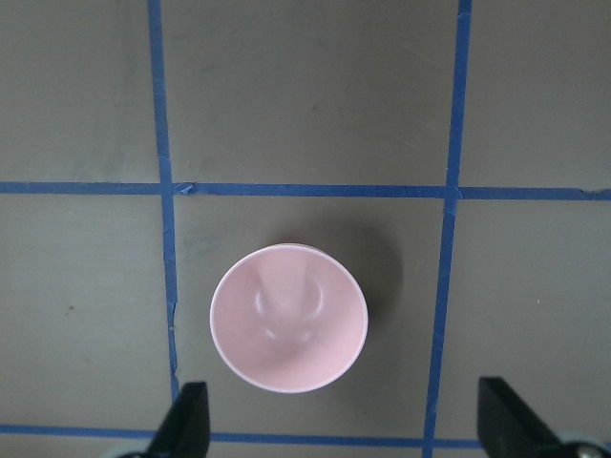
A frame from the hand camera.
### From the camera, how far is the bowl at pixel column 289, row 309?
Estimated at 0.383 m.

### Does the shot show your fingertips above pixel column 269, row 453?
Yes.

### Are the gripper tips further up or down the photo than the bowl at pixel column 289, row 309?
The gripper tips are further down in the photo.

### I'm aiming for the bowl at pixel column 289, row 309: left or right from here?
Left, I think.

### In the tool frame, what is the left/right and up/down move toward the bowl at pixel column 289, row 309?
It's 0.029 m to the left and 0.034 m down in the gripper's frame.

